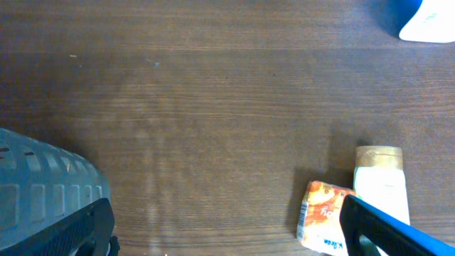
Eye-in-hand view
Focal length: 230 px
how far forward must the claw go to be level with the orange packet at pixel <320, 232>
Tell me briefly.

About 113mm along the axis.

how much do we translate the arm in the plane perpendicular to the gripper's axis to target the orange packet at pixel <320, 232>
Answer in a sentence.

Move 105mm to the right and 149mm down to align with the orange packet at pixel <320, 232>.

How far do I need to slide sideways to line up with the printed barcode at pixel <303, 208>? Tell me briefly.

92mm to the right, roughly.

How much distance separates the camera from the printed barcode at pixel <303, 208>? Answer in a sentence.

The camera is 280mm from the printed barcode at pixel <303, 208>.

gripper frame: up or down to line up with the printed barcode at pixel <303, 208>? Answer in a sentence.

For pointing at the printed barcode at pixel <303, 208>, the required vertical shift in gripper coordinates is down.

